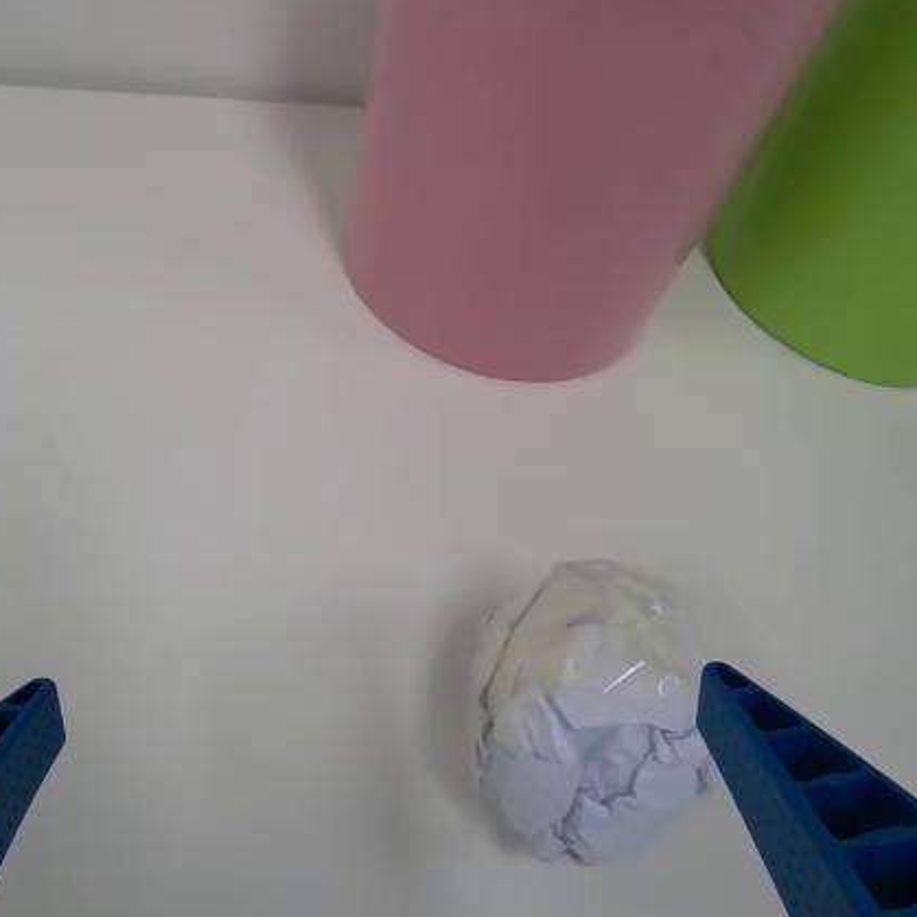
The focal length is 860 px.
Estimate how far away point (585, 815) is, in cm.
21.3
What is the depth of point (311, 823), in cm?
24.3
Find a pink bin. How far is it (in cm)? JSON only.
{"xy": [609, 55], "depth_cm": 25.8}
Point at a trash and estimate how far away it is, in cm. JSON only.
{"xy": [587, 714], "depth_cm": 21.3}
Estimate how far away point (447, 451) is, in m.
0.341
